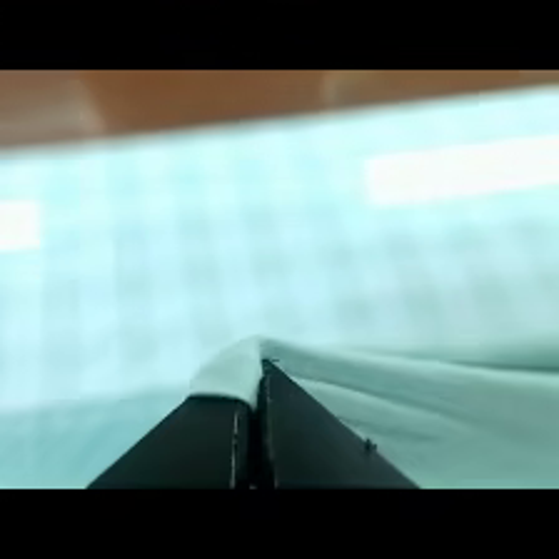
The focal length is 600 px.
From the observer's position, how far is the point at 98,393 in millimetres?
599

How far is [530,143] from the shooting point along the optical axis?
75.7 centimetres

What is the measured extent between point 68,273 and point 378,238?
1.153 feet

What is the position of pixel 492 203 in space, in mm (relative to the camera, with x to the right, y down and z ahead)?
(277, -102, 714)

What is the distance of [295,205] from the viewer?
2.333ft

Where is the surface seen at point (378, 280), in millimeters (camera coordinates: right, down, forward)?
(130, -9, 664)

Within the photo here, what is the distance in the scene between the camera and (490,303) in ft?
2.132

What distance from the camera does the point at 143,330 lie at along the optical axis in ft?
2.070

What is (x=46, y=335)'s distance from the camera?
2.063 ft

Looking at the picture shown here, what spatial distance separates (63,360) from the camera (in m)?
0.615

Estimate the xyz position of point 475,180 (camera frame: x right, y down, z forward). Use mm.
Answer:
(261, -132, 729)

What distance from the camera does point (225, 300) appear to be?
65.1cm

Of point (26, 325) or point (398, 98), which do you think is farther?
point (398, 98)

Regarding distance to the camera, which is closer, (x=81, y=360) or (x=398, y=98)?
(x=81, y=360)

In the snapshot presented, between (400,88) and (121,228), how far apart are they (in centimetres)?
41.1

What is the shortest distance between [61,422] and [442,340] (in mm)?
395

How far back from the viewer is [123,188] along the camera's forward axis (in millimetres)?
720

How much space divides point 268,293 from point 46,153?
1.104ft

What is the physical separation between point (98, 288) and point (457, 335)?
1.275 feet

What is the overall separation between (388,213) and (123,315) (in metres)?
0.326

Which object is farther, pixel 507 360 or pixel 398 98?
pixel 398 98
